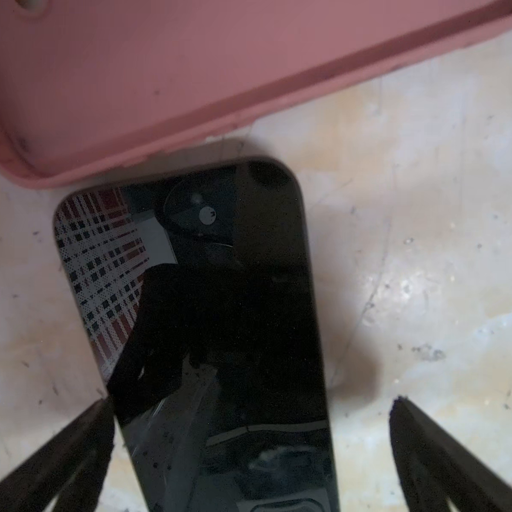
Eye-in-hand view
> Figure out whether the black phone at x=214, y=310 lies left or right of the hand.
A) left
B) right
A
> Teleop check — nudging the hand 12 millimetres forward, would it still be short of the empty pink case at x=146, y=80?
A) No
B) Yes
B
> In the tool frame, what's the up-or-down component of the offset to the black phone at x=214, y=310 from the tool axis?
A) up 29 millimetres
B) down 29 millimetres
A
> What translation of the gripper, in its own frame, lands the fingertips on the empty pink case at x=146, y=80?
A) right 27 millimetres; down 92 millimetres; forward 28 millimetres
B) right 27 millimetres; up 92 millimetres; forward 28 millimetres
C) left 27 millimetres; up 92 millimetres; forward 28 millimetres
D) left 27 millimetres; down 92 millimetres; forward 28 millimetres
C
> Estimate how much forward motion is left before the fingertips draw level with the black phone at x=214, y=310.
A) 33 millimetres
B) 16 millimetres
B
